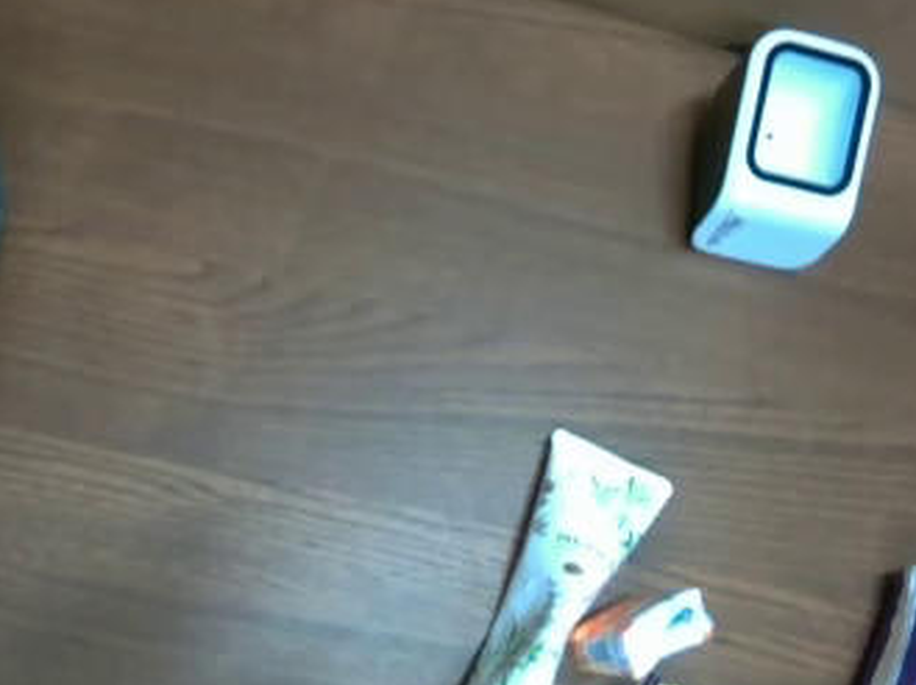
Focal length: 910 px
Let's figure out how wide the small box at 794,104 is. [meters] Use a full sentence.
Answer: To fit around the small box at 794,104, the fingers should spread 0.103 m.
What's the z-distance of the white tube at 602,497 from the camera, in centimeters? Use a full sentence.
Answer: In this image, the depth of the white tube at 602,497 is roughly 52.5 cm.
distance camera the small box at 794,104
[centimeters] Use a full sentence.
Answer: The depth of the small box at 794,104 is 54.9 cm.
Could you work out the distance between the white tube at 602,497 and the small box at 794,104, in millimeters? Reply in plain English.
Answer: Straight-line distance, the white tube at 602,497 to the small box at 794,104: 269 mm.
